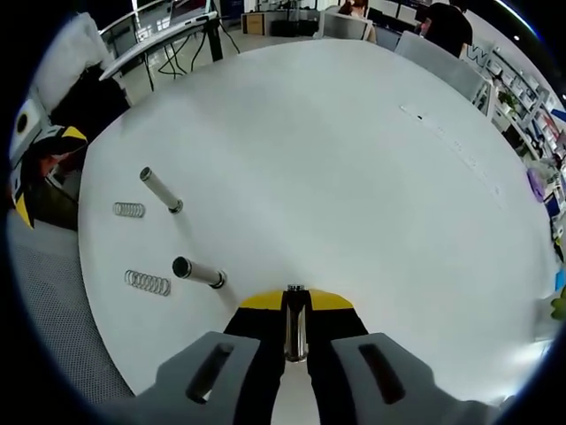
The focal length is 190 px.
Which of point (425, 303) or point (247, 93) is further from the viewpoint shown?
point (247, 93)

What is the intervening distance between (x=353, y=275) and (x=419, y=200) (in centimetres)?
11.8

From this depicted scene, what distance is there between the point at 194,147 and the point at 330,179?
168mm

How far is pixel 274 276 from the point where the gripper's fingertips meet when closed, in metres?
0.023

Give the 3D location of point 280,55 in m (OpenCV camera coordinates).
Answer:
(-0.027, -0.407, 0.376)

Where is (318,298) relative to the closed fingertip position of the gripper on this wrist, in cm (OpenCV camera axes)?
(1.1, -1.4, -3.5)

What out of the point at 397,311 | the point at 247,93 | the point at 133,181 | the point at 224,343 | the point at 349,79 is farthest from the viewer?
the point at 349,79

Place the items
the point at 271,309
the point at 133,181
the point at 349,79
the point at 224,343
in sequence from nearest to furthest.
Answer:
the point at 224,343, the point at 271,309, the point at 133,181, the point at 349,79

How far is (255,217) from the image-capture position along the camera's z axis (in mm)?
162

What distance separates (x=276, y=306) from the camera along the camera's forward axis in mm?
81

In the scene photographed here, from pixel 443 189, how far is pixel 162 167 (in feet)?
1.179

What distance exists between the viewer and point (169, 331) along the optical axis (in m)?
0.110

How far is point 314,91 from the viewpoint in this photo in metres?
0.267

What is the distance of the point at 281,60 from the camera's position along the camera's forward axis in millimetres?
350

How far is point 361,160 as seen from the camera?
196 millimetres

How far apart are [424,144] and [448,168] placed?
2.09 inches

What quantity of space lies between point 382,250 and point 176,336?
197mm

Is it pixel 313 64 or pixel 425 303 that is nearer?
pixel 425 303

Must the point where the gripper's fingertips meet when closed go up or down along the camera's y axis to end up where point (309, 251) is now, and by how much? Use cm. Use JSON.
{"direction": "up", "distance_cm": 2.7}

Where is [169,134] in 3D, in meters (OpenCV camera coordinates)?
(-0.180, -0.110, 0.220)

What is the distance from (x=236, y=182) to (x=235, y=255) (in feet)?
0.237

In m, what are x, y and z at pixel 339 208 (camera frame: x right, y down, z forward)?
(0.044, 0.000, 0.167)

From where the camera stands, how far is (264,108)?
23.9cm

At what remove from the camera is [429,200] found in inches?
6.88

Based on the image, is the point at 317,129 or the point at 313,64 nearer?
the point at 317,129

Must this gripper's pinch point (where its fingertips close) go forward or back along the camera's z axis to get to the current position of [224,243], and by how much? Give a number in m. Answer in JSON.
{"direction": "forward", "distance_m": 0.025}

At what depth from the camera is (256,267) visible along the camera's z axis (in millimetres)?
142
